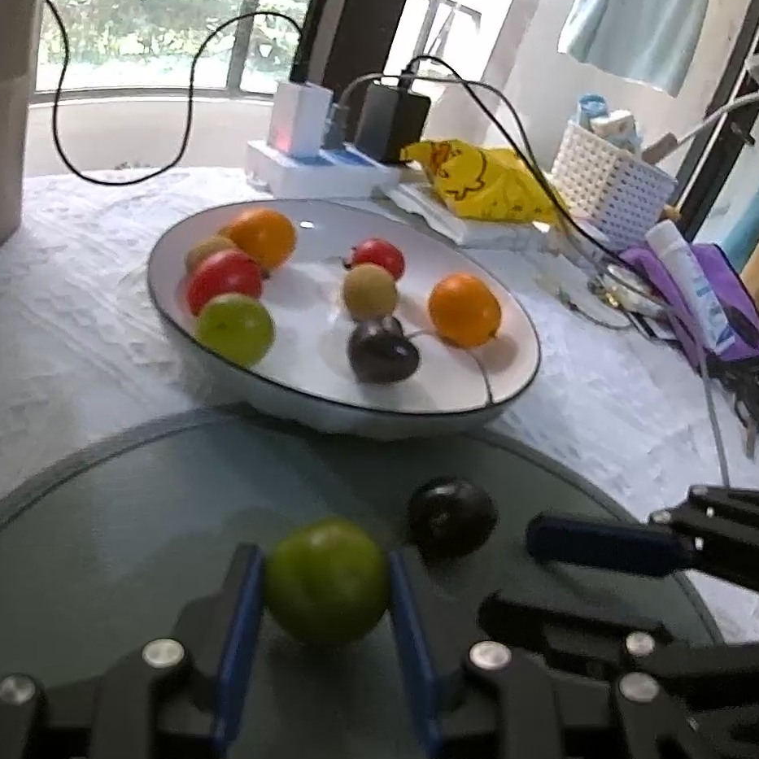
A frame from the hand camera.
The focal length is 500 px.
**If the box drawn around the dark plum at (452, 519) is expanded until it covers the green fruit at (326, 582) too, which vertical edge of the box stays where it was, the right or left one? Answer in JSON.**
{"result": "right"}

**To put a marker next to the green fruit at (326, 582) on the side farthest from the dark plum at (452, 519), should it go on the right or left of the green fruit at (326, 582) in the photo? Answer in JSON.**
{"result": "left"}

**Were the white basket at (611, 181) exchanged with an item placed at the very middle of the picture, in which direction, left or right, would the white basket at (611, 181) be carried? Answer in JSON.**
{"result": "left"}

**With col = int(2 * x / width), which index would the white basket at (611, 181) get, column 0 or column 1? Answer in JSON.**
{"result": "column 1"}

